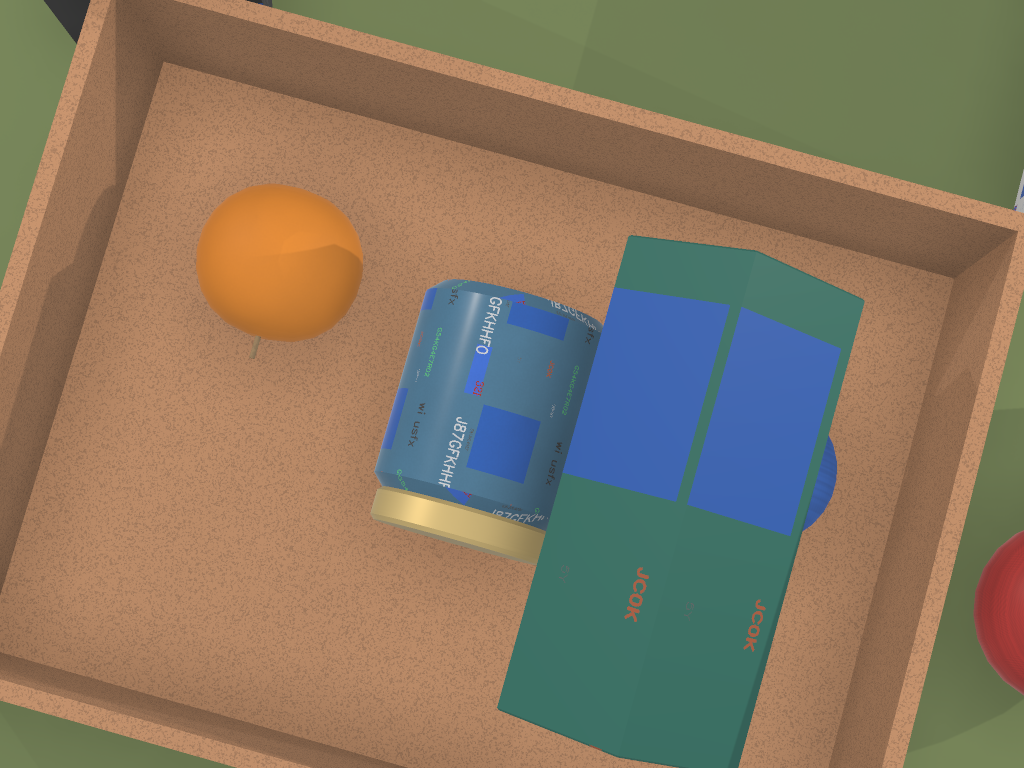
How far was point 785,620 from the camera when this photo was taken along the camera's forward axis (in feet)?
2.997

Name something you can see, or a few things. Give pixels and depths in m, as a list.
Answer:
- jar (484,417): 0.837 m

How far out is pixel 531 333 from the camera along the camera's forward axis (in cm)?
84.2

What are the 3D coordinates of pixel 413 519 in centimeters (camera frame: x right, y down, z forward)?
(-4.1, 5.7, 84.1)

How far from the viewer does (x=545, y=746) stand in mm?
907

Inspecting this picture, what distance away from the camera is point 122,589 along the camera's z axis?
0.914 metres

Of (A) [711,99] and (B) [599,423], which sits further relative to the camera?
(A) [711,99]

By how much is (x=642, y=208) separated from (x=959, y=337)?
0.159m

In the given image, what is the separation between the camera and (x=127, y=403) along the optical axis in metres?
0.924

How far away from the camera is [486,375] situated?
2.754 ft

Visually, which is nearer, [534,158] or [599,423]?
[599,423]

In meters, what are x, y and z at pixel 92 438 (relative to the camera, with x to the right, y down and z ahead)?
(-0.193, 0.025, 0.922)

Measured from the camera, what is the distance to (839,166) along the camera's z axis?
818 mm

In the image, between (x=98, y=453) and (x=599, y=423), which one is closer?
(x=599, y=423)

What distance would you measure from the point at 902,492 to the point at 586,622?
19.4 centimetres

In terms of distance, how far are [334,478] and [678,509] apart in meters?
0.206

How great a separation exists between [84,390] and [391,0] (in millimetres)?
233

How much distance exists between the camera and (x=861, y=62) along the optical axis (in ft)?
3.104
